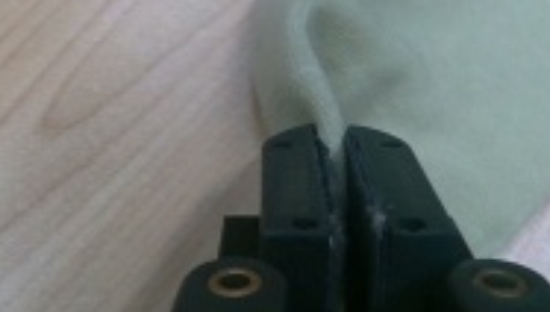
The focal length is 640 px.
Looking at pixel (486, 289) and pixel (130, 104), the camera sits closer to pixel (486, 289).
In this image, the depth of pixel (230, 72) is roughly 4.8 in.
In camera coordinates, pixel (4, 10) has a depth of 4.8 in.
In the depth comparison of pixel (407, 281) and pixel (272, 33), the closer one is pixel (407, 281).
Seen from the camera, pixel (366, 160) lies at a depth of 3.5 in.
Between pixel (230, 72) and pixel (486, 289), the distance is 2.7 in.
